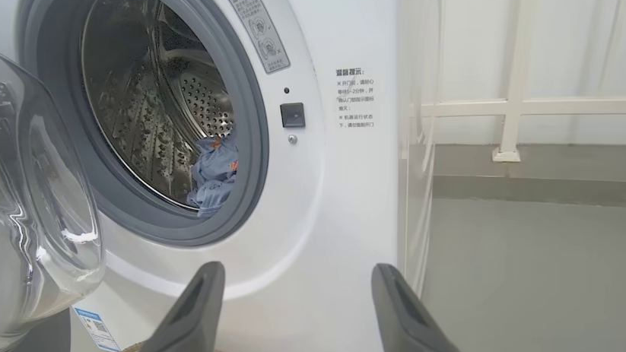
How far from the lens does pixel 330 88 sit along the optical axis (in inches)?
11.73

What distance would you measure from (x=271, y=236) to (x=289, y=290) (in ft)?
0.214

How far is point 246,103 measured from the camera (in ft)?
1.121

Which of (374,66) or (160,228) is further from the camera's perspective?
(160,228)

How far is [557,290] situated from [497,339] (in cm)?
17.8

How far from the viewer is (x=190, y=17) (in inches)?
12.61

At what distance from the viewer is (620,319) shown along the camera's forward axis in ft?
2.014

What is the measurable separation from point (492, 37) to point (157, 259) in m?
0.914

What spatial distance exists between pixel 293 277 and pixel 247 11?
261mm

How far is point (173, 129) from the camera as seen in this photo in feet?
2.186

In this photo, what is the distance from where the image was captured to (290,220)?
1.266 ft

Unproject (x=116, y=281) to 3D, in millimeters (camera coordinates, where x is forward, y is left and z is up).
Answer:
(515, 293, -156)

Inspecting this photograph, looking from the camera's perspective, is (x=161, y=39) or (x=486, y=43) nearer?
(x=161, y=39)

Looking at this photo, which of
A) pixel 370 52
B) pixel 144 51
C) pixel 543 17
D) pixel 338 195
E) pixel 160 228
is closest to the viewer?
pixel 370 52

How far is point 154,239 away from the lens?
1.551 ft

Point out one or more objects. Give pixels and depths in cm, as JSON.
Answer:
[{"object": "clothes", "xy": [214, 172], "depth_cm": 52.4}, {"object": "white railing", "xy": [598, 105], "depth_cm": 92.6}]

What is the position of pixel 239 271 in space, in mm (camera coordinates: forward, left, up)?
(447, 94, -119)

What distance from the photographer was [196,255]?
0.463 meters
